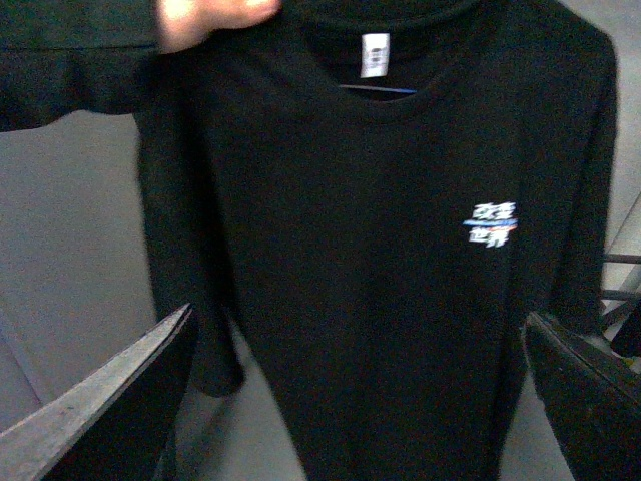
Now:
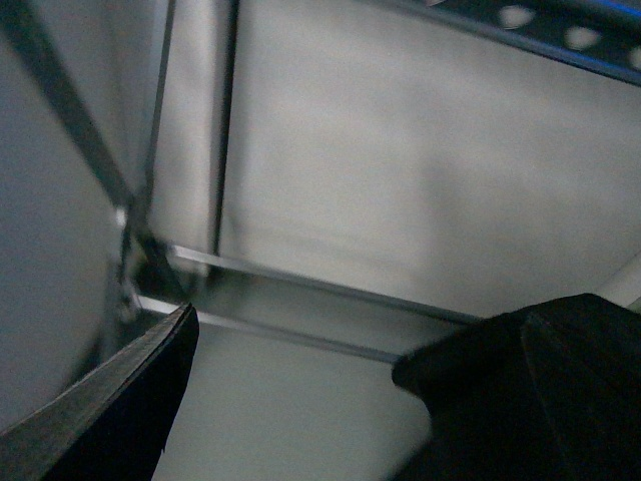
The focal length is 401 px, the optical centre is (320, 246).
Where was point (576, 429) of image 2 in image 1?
on the gripper
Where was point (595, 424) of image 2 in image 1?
on the gripper
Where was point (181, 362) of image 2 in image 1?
on the gripper
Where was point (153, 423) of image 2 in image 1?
on the gripper
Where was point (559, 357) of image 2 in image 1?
on the gripper
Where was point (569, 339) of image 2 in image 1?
on the gripper
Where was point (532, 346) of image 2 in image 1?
on the gripper
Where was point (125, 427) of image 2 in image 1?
on the gripper
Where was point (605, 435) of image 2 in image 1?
on the gripper
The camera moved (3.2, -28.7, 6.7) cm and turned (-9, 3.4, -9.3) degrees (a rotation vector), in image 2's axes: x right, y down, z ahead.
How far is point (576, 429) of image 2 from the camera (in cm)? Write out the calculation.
In image 1: it moves with the camera, so can't triangulate
Depth by eye ≈ 8.0 cm
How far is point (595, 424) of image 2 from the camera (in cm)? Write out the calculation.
In image 1: it moves with the camera, so can't triangulate
Depth by eye ≈ 7.6 cm
